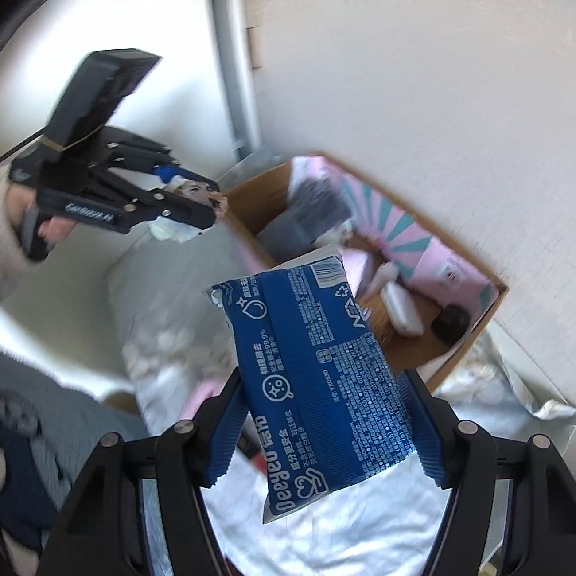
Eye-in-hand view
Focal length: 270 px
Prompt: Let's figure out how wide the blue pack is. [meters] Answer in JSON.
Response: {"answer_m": 0.054}

